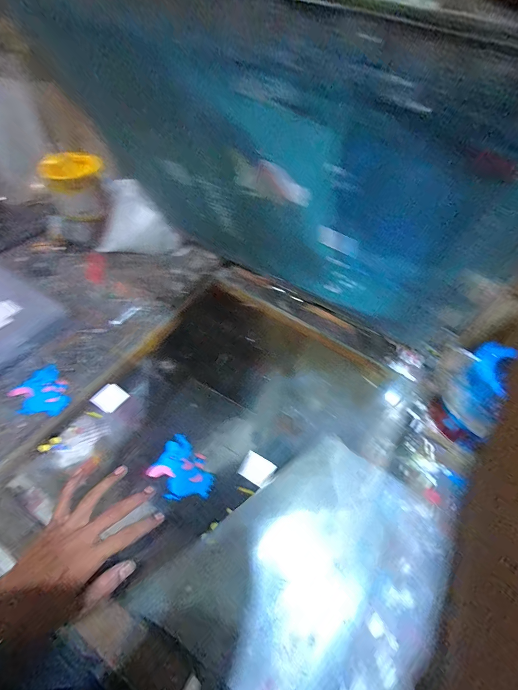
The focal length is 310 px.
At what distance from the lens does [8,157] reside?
820 millimetres

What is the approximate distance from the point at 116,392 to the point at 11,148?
2.541ft

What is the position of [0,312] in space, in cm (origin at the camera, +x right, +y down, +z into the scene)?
(-45.1, -5.7, 54.5)

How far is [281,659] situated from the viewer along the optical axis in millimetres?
353

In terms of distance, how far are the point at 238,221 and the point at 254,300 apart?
213 millimetres

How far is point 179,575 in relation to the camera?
0.382m

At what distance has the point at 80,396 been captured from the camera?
0.516 metres

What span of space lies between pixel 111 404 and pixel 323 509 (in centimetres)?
35.8

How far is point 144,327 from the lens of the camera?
0.602 metres

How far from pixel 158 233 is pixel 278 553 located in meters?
0.630

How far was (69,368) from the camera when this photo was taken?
1.753 feet

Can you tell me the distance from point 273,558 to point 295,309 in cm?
44.9

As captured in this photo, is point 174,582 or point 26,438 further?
point 26,438

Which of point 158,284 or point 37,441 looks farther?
point 158,284

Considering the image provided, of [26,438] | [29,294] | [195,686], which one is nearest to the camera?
[195,686]

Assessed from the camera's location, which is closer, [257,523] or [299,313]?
[257,523]

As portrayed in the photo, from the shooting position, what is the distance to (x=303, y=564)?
0.396 metres

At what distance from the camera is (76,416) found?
1.615 ft

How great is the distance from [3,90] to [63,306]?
0.529 meters

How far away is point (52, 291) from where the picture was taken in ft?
2.047

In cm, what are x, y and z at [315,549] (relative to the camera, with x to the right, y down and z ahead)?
(7.2, 26.2, 40.1)

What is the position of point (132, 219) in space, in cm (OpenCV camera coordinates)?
(-26.8, -26.8, 66.5)

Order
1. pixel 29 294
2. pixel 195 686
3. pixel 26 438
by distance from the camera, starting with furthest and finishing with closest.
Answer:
1. pixel 29 294
2. pixel 26 438
3. pixel 195 686
